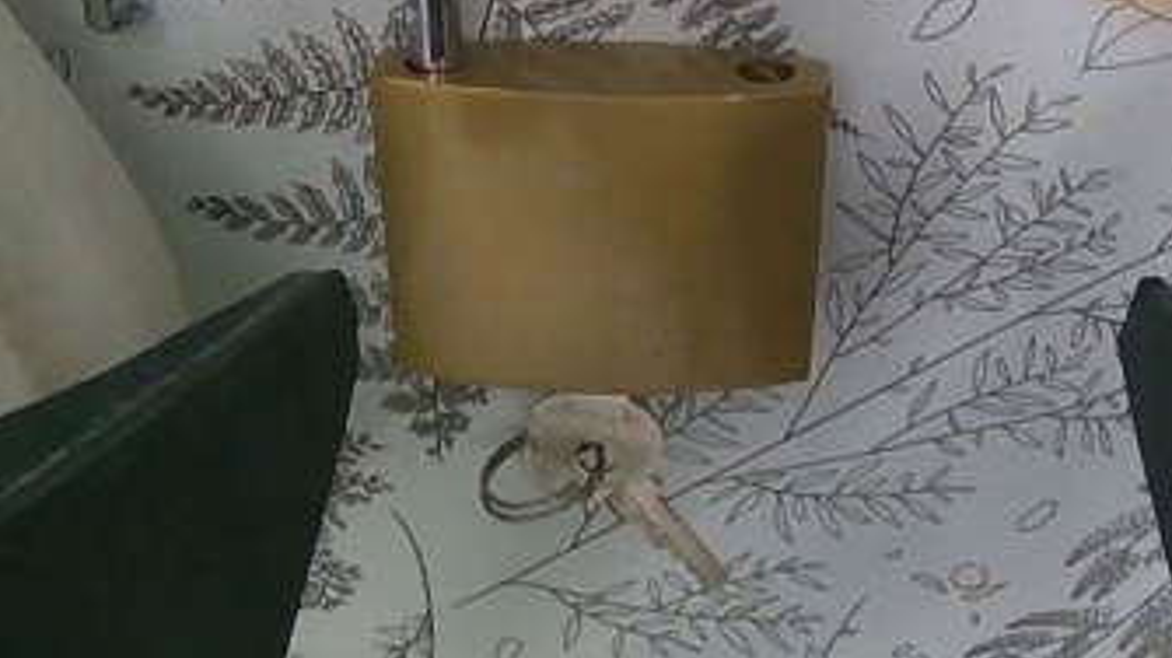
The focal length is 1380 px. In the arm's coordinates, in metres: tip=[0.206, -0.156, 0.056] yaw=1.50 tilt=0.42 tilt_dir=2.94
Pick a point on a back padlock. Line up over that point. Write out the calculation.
Back padlock: at (596, 204)
Where the gripper would land: (731, 198)
Gap right in the picture ≈ -0.017 m
Gap up in the picture ≈ 0.000 m
Picture right, in the arm's axes = (cos(yaw), sin(yaw)) = (cos(1.50), sin(1.50)) = (0.071, 0.997)
Picture up, in the arm's axes = (-sin(yaw), cos(yaw)) = (-0.997, 0.071)
Move = gap right × picture right + gap up × picture up = -0.017 × (0.071, 0.997) + 0.000 × (-0.997, 0.071) = (-0.001, -0.017) m
Goal = tip + move = (0.206, -0.156) + (-0.001, -0.017) = (0.205, -0.173) m
Distance to move = √((-0.001)² + (-0.017)²) = 0.017 m
Lined up to begin with (within 0.02 m)? 0.017 < 0.02, so yes
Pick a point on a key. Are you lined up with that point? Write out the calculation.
Key: at (606, 439)
Where the gripper would land: (731, 198)
Gap right in the picture ≈ -0.019 m
Gap up in the picture ≈ -0.049 m
Picture right, in the arm's axes = (cos(yaw), sin(yaw)) = (cos(1.50), sin(1.50)) = (0.071, 0.997)
Picture up, in the arm's axes = (-sin(yaw), cos(yaw)) = (-0.997, 0.071)
Move = gap right × picture right + gap up × picture up = -0.019 × (0.071, 0.997) + (-0.049) × (-0.997, 0.071) = (0.048, -0.022) m
Goal = tip + move = (0.206, -0.156) + (0.048, -0.022) = (0.254, -0.178) m
Distance to move = √(0.048² + (-0.022)²) = 0.053 m
Lined up (within 0.02 m)? 0.053 ≥ 0.02, so no
